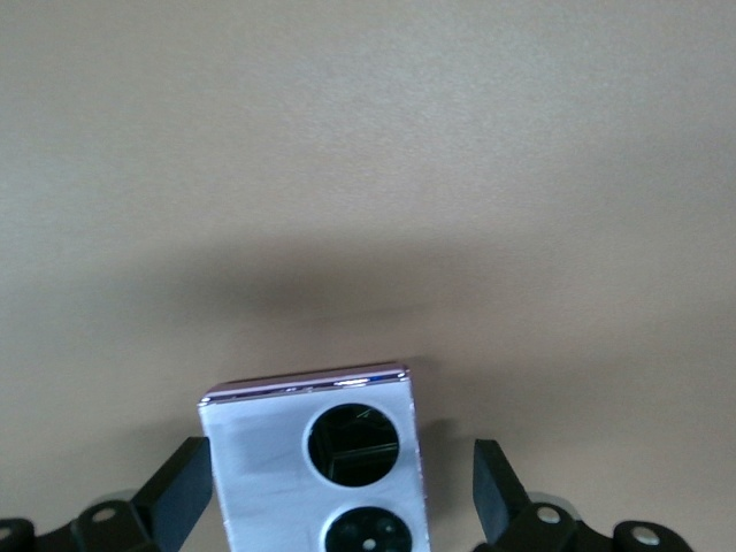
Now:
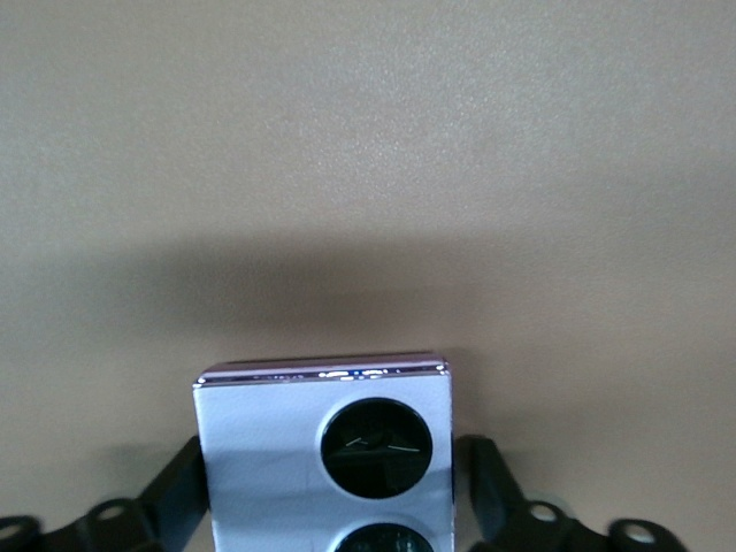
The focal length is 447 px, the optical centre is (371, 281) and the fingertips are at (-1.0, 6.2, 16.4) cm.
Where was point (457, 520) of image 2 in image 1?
[428, 501]
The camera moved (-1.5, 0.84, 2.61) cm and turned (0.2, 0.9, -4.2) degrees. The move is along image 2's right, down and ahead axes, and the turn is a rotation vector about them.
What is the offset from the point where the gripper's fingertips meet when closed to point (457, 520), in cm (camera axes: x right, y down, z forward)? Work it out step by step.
Match in image 1: (428, 501)
Lens distortion: small
Without the rotation = (428, 501) rotated by (-0.2, -0.9, 4.2) degrees = (405, 506)
Shift in x = 405 − 457 = -52 px
Pixels from centre = 405 − 371 = 34 px
Depth = (focal length × move right − pixels from centre × move ahead) / shift = (447 × (-1.5) − 34 × 2.61) / (-52) = (-670.5 − 88.74) / (-52) = -759.24 / (-52) = 14.6 cm
Right of the camera = (x − centre x) × depth / focal length = (457 − 371) × 14.6 / 447 = 2.8 cm
Down from the camera = (y − centre y) × depth / focal length = (520 − 281) × 14.6 / 447 = 7.8 cm
Offset = (right, down, depth) − fingertips = (2.8, 7.8, 14.6) − (-1.0, 6.2, 16.4) = (3.8, 1.6, -1.8) cm
If I closed now, would that point be between the fingertips? maybe
